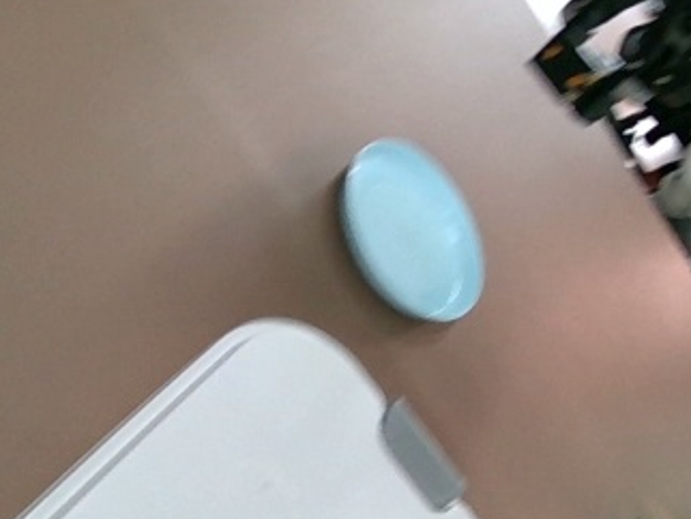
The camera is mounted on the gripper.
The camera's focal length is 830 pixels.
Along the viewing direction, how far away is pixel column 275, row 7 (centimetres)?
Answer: 78.3 centimetres.
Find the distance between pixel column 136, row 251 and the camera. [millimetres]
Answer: 548 millimetres.
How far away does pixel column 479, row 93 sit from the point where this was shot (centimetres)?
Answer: 101.9 centimetres.
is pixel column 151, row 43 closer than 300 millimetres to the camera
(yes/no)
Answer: No.
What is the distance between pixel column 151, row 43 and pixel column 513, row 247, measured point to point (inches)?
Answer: 18.0 inches.
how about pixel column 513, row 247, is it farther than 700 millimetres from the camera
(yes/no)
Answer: Yes.
